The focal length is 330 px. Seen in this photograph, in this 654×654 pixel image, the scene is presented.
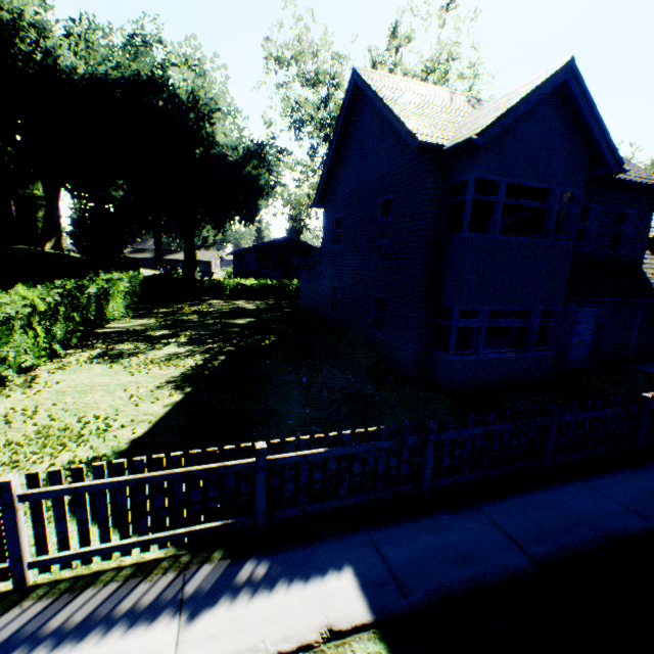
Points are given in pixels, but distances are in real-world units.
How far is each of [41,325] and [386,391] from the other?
36.2ft

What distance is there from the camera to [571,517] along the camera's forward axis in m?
4.73

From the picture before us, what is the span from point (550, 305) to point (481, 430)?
727 centimetres

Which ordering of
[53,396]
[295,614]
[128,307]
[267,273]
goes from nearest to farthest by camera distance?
[295,614] < [53,396] < [128,307] < [267,273]

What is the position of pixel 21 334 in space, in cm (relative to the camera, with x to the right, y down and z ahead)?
(-845, 21, 906)

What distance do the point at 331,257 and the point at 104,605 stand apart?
16.0 meters

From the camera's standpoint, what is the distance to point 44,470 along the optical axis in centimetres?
531

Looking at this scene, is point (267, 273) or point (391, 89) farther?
point (267, 273)

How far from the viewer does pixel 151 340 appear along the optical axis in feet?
46.1

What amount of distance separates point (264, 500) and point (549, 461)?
16.4 feet

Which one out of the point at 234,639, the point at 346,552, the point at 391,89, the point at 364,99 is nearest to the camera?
the point at 234,639

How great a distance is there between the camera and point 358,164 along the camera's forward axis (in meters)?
14.2

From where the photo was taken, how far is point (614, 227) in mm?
12109

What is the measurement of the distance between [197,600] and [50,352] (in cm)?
1084

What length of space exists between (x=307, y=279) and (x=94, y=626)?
2043 cm

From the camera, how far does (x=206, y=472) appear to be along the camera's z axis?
3904 millimetres

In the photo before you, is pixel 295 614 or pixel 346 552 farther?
pixel 346 552

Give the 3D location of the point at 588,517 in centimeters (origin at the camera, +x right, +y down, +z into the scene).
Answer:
(378, 276, 474)

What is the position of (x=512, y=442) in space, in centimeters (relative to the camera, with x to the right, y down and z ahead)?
(314, 196, 553)

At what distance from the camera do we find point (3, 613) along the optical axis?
3.14 meters

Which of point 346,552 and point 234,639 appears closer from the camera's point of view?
point 234,639

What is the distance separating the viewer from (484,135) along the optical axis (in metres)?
7.88

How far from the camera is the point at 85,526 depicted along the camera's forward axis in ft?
11.9
